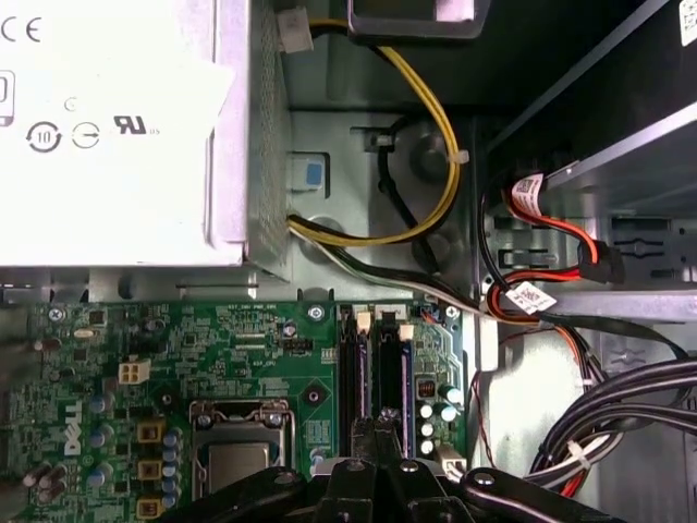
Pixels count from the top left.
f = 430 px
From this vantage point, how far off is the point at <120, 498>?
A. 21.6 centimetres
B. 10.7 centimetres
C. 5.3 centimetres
A.

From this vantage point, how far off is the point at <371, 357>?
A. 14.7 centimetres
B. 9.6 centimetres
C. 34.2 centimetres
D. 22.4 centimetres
D.

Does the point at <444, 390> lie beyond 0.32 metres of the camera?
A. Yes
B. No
B.

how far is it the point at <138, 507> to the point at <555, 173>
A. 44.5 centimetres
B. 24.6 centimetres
B.

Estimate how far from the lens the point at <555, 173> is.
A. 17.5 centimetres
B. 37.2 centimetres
A.

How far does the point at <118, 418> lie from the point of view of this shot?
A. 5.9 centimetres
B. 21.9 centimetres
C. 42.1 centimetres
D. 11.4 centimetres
B.

